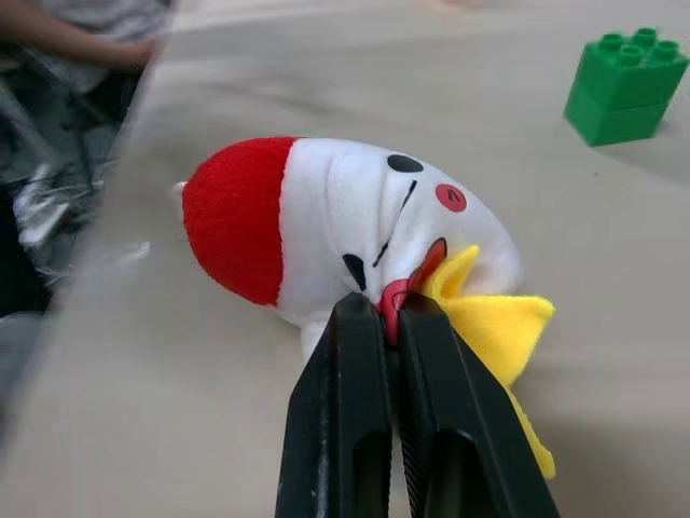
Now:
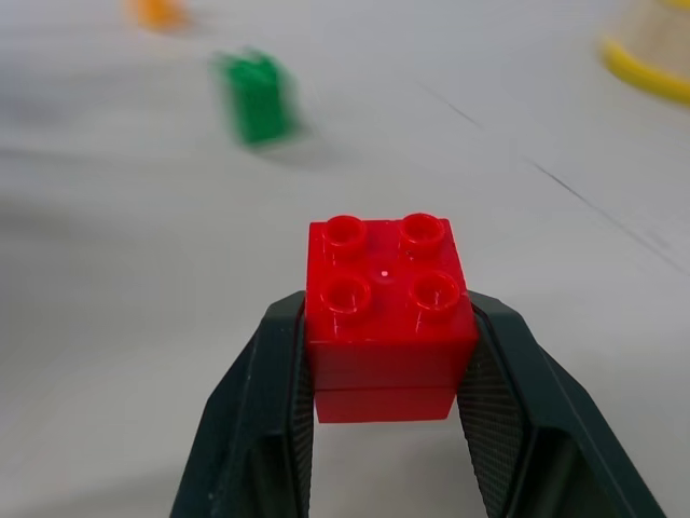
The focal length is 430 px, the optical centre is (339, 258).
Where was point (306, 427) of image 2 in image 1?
on the gripper
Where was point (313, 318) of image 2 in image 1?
on the gripper
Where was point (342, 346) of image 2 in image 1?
moved
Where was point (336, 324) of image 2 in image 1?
moved
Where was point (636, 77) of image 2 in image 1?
out of view
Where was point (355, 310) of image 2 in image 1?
moved
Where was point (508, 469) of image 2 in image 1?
on the gripper
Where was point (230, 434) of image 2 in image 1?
on the gripper
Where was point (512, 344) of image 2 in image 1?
on the gripper
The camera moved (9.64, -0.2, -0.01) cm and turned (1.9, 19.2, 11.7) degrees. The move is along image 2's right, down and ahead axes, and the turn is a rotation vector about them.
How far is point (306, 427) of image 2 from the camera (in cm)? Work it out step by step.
In image 1: it moves with the camera, so can't triangulate
Depth ≈ 6.8 cm
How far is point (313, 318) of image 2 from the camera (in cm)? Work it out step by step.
In image 1: it moves with the camera, so can't triangulate
Depth ≈ 7.5 cm
